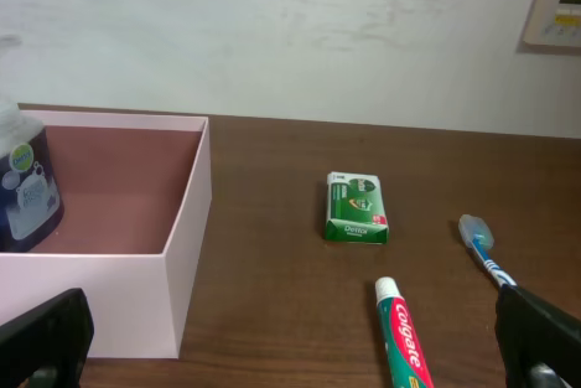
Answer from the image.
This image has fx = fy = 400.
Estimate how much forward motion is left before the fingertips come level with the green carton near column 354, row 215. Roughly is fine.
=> About 25 centimeters.
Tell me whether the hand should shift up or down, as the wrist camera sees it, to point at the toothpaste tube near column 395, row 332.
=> Down, as the camera sees it.
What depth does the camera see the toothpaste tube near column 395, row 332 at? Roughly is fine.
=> Looks like 27 centimeters.
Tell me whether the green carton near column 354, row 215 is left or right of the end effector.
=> Going by the photo, right.
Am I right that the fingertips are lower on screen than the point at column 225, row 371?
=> No.
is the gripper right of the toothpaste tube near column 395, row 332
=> no
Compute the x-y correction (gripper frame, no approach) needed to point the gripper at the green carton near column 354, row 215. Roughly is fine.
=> Move 6 centimeters right and 13 centimeters down.
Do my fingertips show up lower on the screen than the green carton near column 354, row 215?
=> Yes.
